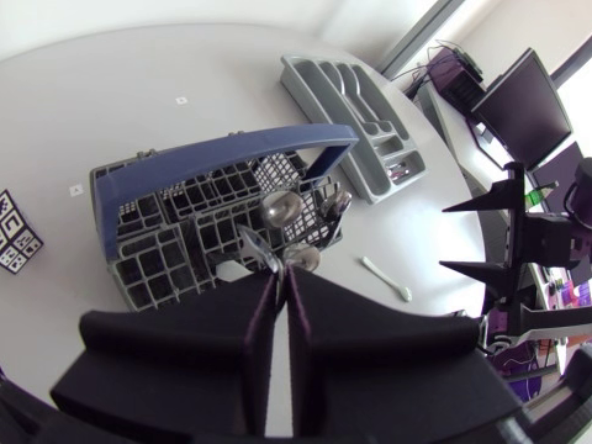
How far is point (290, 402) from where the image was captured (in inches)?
12.11

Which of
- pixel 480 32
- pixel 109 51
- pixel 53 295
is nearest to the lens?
pixel 53 295

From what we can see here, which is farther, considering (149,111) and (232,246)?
(149,111)

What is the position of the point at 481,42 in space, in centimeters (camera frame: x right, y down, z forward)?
(142.5, -129.6, 142.4)

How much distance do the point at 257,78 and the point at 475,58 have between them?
6.481ft

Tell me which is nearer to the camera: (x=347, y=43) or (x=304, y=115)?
(x=304, y=115)

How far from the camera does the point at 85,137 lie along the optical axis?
30.6 centimetres

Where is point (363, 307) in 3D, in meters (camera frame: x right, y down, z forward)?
(0.015, 0.020, 0.060)

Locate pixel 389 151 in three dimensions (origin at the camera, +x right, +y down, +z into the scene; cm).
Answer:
(21.9, -16.2, 61.3)

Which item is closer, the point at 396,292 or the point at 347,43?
the point at 396,292

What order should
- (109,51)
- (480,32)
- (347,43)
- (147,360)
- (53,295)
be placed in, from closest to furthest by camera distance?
(147,360) → (53,295) → (109,51) → (347,43) → (480,32)

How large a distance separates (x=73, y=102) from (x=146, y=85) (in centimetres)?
13.5

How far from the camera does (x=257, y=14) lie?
0.620 meters

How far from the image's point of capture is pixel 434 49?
119.7cm

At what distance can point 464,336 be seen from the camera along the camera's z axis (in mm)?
40

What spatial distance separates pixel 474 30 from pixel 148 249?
240.0cm

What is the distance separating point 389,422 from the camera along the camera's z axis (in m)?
0.030

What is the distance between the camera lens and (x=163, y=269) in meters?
0.198

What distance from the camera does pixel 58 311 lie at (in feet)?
0.714

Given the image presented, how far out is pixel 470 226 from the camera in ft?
2.388

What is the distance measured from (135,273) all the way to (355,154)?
0.483 meters

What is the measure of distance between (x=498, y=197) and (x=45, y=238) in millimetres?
520

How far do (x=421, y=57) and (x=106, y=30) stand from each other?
4.898ft
